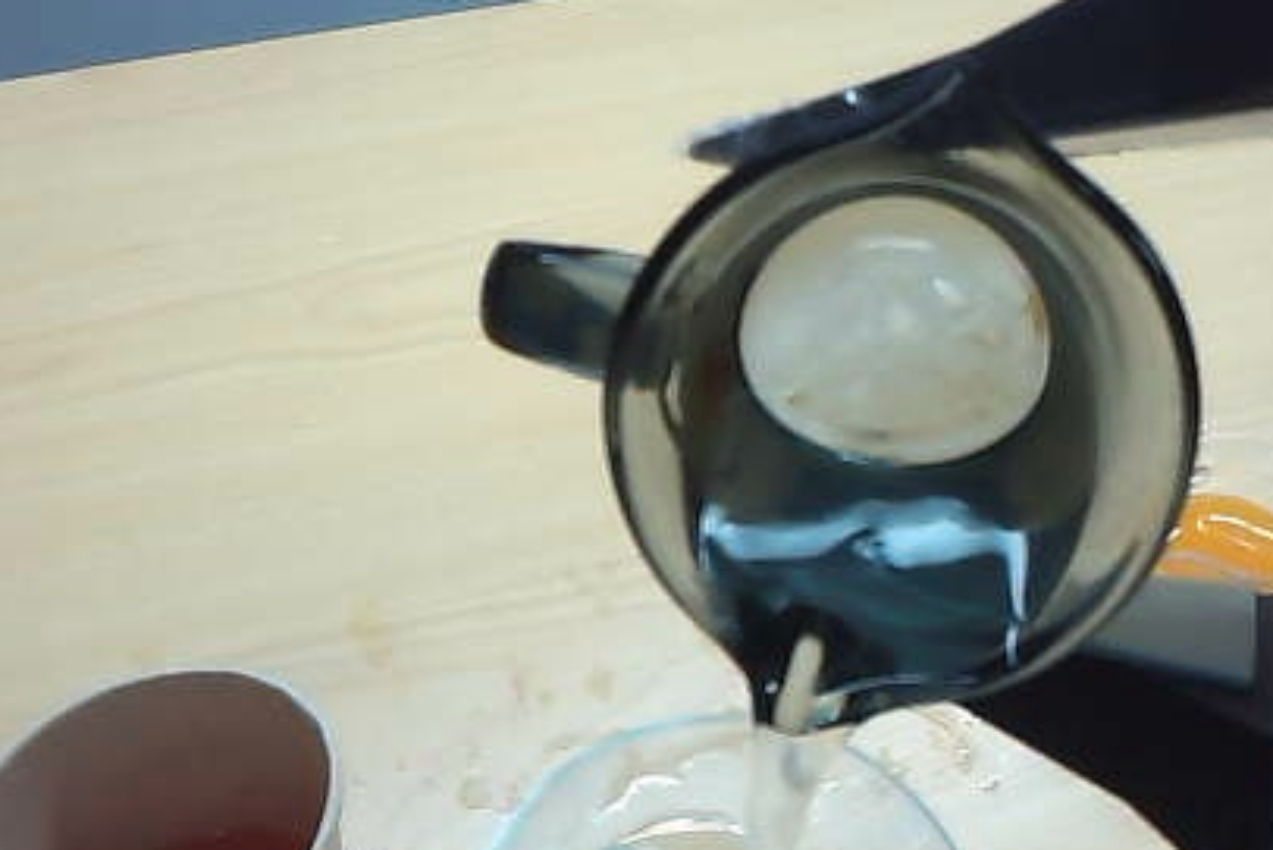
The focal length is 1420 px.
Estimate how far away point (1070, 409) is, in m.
0.153
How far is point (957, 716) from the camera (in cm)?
43.0
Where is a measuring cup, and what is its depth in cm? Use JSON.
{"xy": [898, 421], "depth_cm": 16.0}
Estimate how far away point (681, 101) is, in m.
0.632
